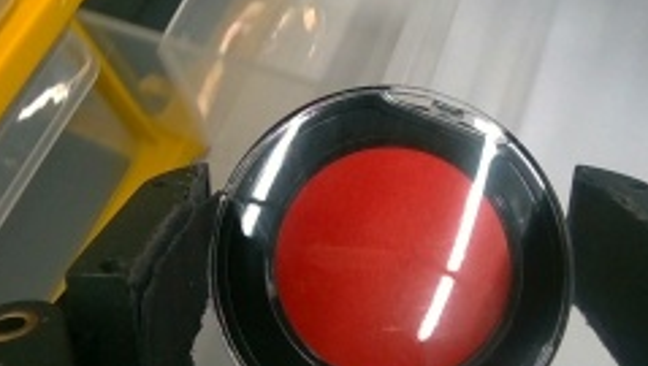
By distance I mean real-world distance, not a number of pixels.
the point at <535, 145>–the point at <464, 31> distance:
0.069 m
the point at <218, 1> behind the point at <204, 286> (depth):
0.126 m
the round red compact near <391, 264> distance to camera:
0.086 m
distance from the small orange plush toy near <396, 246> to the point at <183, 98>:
small orange plush toy not found
